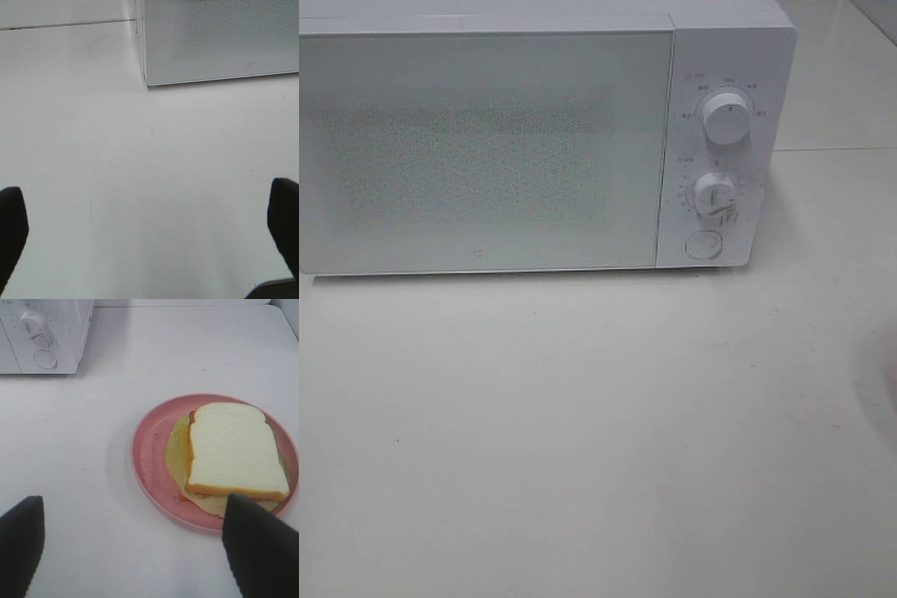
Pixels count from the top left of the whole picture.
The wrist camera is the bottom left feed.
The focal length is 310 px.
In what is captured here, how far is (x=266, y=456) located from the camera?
37.1 centimetres

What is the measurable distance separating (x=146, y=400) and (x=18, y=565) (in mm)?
424

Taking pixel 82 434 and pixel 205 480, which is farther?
pixel 82 434

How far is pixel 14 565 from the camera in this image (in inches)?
3.62

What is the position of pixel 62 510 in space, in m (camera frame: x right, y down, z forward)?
(-0.107, 0.077, 0.382)

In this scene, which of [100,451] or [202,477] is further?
[100,451]

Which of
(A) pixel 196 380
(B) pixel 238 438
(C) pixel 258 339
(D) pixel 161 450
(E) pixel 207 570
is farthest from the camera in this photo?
(C) pixel 258 339

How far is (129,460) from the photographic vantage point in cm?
42.9

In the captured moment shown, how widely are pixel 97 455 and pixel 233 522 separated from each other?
0.335 metres

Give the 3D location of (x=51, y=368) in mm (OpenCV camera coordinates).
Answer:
(-163, -133, 506)

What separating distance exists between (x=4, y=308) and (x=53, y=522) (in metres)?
0.301

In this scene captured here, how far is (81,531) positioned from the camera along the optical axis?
1.203 feet

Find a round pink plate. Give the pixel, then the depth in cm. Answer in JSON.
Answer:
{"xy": [150, 451], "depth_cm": 43.2}

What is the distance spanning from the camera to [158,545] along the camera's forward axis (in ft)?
1.176

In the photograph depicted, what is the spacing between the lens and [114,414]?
0.481 meters

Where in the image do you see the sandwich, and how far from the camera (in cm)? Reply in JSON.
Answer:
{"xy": [235, 454], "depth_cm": 37.2}

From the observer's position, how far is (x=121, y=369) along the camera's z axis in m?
0.548

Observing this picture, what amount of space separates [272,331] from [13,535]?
25.71 inches

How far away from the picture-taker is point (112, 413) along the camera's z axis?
1.582ft
